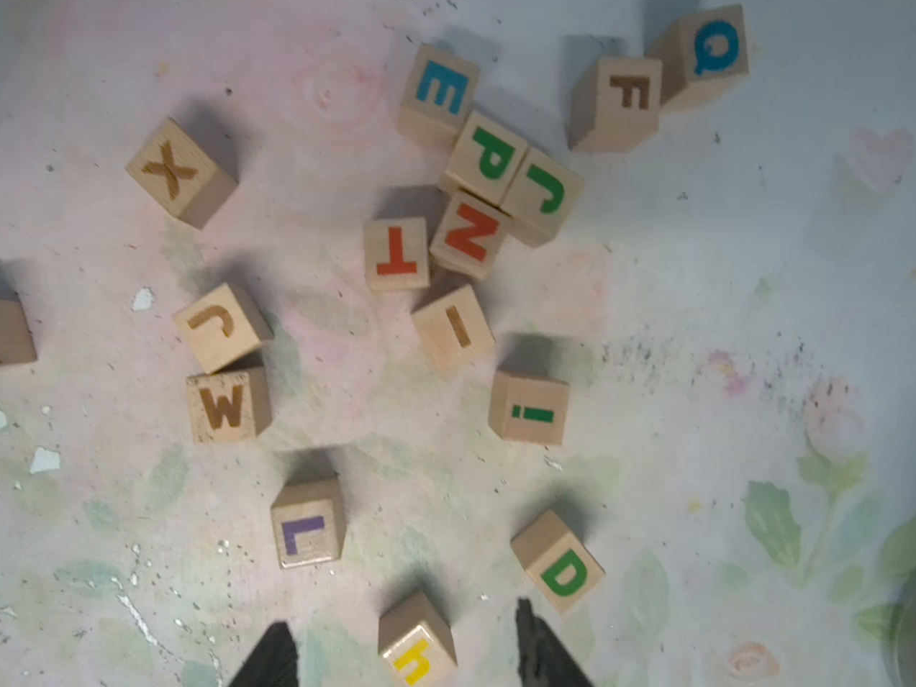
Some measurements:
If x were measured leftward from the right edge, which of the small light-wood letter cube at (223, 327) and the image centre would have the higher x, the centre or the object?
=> the object
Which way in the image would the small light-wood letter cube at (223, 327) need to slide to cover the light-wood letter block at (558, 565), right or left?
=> right
